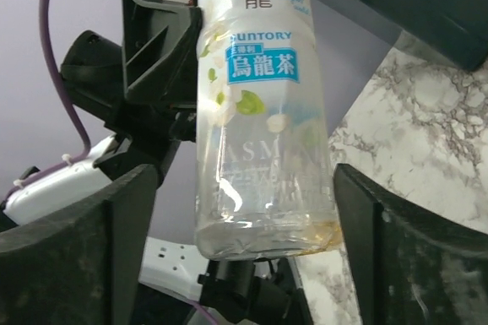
the blue label near (258,63) lateral position vs fingertips: 0.7 cm right
the blue label near (258,63) forward offset from the gripper tips along the gripper's pointing direction: 3.6 cm
